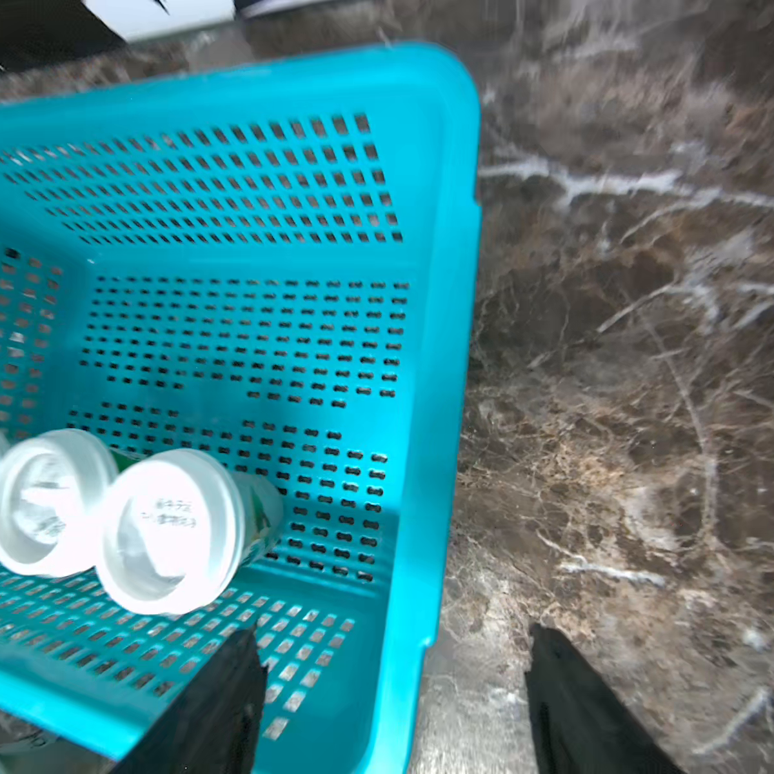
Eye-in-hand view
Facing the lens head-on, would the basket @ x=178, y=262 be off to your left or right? Right
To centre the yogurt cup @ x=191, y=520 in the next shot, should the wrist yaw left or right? Left
